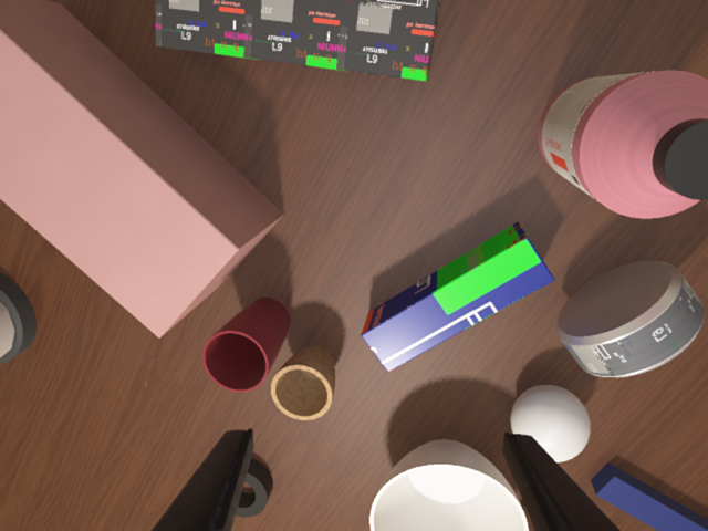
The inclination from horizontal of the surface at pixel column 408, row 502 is 61 degrees.
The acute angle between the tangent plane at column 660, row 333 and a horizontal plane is 13 degrees.
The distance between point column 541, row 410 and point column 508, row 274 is 10.8 cm.
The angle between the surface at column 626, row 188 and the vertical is 33 degrees.
